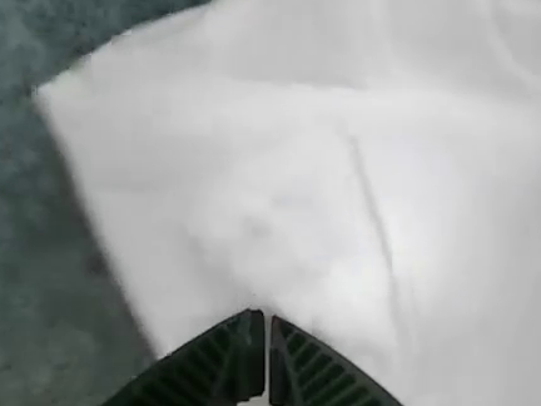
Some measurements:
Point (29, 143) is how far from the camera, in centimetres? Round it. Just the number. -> 13
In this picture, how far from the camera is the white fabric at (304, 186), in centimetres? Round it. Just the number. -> 12
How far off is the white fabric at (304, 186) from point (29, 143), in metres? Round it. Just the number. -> 0.06
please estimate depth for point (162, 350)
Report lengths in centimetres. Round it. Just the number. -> 14
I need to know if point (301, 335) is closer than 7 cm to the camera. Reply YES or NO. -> NO
